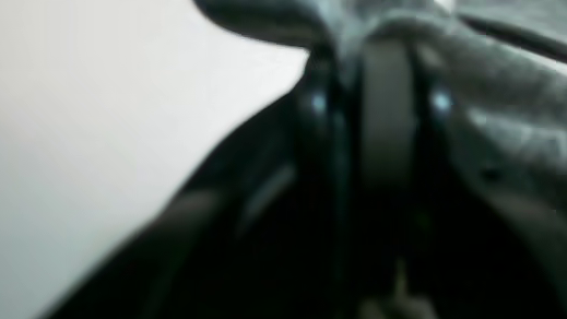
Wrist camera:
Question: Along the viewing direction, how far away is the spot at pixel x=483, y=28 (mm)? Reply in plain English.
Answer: Estimated at 232 mm.

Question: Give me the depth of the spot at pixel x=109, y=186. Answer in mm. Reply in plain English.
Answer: I'd estimate 221 mm.

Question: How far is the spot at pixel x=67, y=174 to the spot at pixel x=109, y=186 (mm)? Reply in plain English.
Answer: They're about 16 mm apart.

